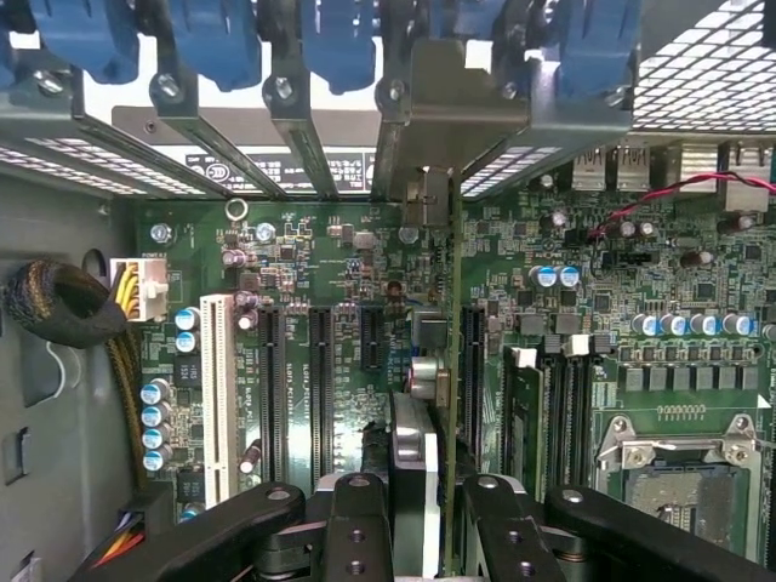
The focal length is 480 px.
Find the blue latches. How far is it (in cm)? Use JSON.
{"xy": [220, 36], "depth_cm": 7.2}
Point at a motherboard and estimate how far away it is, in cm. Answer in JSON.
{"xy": [581, 304], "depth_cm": 20.3}
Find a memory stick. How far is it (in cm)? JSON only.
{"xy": [523, 412], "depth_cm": 18.6}
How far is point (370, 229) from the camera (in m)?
0.196
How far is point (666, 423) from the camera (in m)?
0.208
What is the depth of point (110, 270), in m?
0.169
